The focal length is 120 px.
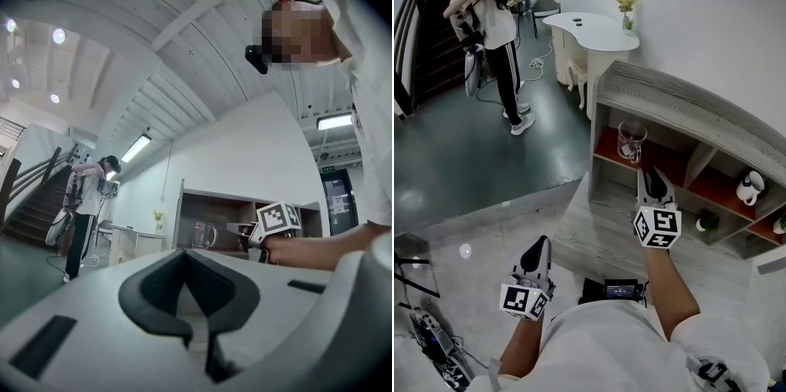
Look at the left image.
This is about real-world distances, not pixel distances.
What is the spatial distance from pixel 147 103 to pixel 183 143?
0.922 meters

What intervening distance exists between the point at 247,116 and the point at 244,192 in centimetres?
103.2

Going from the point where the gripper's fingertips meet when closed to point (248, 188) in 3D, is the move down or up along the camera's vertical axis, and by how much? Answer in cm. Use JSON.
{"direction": "up", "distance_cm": 11.8}

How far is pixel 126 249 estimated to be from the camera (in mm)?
1303

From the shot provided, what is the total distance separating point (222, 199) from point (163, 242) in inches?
54.03

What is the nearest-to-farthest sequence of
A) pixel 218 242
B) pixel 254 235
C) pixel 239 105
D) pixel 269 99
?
1. pixel 254 235
2. pixel 218 242
3. pixel 269 99
4. pixel 239 105

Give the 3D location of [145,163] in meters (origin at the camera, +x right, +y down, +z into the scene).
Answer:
(-1.356, -0.893, 2.891)

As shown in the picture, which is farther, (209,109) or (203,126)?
(203,126)

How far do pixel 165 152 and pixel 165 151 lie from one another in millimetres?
26

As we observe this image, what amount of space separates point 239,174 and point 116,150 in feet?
10.175

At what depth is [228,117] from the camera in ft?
4.814

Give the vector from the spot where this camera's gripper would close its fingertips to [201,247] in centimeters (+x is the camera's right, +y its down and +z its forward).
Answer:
(3.2, 18.1, 38.4)

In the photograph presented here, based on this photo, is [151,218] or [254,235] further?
[151,218]

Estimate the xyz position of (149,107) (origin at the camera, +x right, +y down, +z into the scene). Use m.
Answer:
(-0.730, -1.462, 1.515)

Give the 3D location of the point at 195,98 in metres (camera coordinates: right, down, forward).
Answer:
(0.023, -1.261, 1.224)

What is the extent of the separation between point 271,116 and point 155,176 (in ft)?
7.066

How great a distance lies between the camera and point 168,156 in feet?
7.148

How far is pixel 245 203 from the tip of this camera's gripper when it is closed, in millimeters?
451

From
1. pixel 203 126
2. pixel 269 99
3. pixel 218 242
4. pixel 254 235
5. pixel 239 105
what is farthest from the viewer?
pixel 203 126

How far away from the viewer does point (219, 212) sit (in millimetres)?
557

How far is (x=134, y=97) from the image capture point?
128.8cm

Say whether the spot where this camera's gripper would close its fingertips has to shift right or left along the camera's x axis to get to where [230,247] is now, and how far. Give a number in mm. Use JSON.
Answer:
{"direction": "right", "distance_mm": 169}

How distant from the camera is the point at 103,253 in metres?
1.966

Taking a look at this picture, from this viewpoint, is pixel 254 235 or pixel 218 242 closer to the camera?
pixel 254 235

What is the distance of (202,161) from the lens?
1.549 metres

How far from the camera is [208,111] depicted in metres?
1.404

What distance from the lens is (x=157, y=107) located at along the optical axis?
5.015ft
